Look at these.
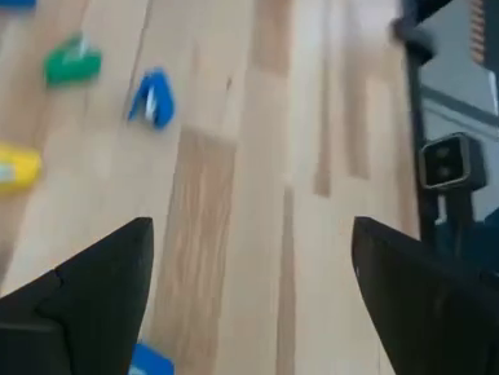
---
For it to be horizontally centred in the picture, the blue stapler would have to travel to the right.
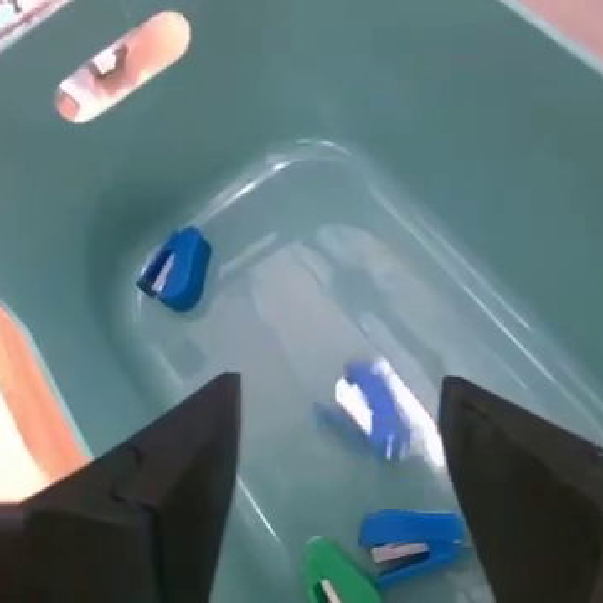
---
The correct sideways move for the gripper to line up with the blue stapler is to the right.
